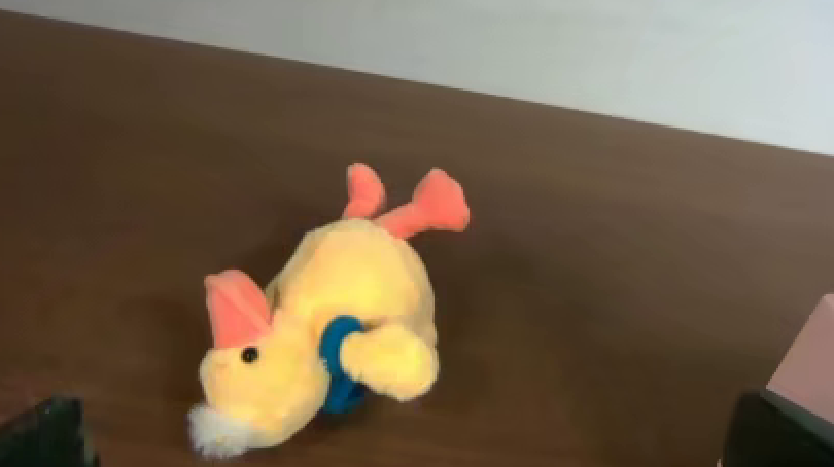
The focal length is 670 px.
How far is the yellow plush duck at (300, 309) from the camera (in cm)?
28.1
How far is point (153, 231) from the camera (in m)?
0.379
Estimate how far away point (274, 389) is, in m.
0.257
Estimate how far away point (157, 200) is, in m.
0.404
